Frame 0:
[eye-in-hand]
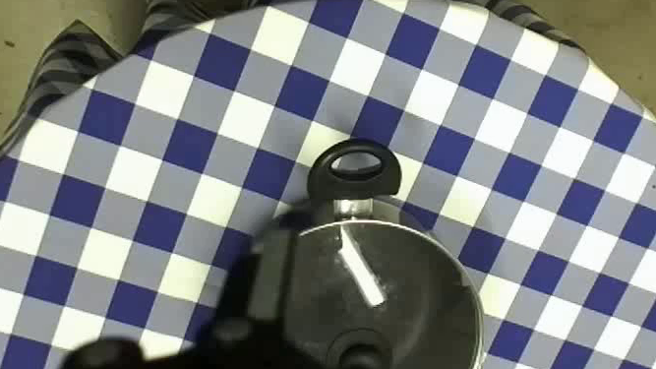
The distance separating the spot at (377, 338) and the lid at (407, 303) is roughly 6.1 cm.
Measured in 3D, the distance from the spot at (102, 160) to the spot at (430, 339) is 36.3 cm.
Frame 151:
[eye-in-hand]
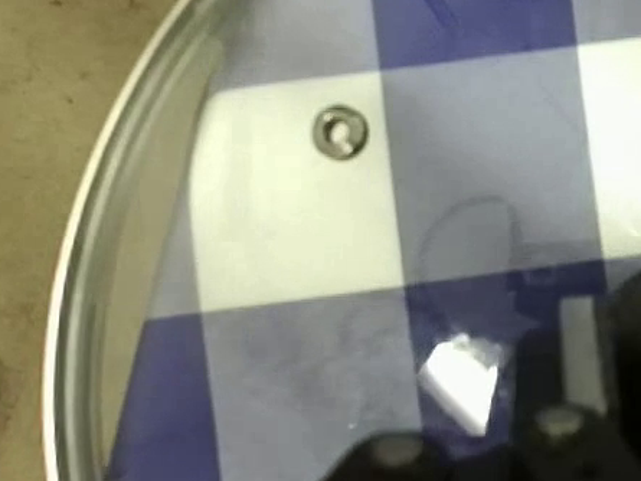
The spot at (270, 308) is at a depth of 22.7 cm.
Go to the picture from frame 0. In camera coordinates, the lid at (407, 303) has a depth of 70.2 cm.
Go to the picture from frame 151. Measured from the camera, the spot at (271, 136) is 22.7 cm away.
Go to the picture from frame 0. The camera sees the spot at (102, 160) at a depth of 69.9 cm.
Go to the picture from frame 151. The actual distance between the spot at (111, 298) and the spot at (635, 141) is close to 11.2 cm.
